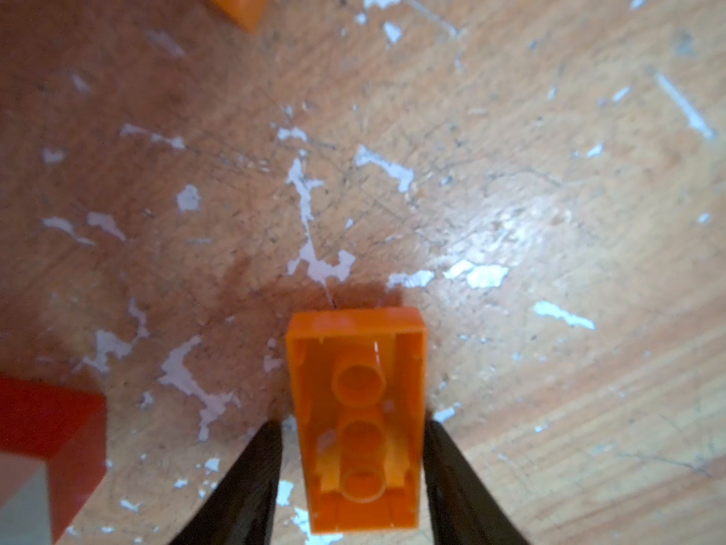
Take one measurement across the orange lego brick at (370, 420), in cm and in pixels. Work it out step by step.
True span ~ 3.2 cm
Opposite edges: (297, 424), (425, 417)
Span in pixels = sqrt((425 - 297)**2 + (424 - 417)**2) = 128 px
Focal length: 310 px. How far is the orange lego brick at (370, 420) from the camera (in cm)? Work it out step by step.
Depth = focal length * true span / span in pixels = 310 * 3.2 / 128 = 7.8 cm
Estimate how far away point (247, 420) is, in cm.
9.0
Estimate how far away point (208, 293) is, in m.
0.077
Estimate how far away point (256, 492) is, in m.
0.075
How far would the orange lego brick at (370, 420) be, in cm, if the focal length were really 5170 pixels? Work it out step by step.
Depth = focal length * true span / span in pixels = 5170 * 3.2 / 128 = 129.2 cm
